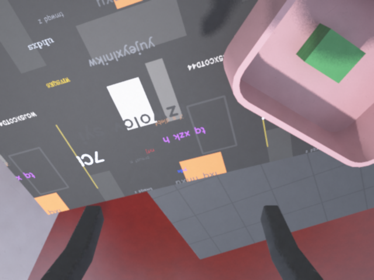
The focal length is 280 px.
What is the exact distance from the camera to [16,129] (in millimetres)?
247

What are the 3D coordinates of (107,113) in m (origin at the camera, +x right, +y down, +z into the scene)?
(-0.068, -0.022, 0.240)

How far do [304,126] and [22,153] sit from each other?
0.817 feet

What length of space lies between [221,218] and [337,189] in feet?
0.420

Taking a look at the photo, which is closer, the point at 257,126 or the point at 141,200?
the point at 257,126

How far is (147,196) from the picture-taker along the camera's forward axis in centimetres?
118.2

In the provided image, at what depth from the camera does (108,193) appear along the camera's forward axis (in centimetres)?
29.3

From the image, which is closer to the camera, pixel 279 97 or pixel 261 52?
pixel 261 52

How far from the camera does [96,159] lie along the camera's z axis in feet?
0.877

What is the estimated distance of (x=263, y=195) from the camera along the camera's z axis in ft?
0.979

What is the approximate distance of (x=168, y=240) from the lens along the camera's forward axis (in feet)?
4.430

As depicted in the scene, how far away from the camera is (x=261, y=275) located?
60.30 inches

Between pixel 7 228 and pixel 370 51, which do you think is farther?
pixel 7 228

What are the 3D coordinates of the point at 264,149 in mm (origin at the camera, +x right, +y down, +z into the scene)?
(73, 9, 264)

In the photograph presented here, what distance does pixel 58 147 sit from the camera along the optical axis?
0.848 feet

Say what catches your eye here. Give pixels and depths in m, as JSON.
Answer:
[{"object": "block", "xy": [330, 53], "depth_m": 0.193}, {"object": "tray", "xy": [300, 84], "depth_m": 0.225}]

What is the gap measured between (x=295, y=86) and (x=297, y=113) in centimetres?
2.6

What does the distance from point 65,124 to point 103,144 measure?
37 mm
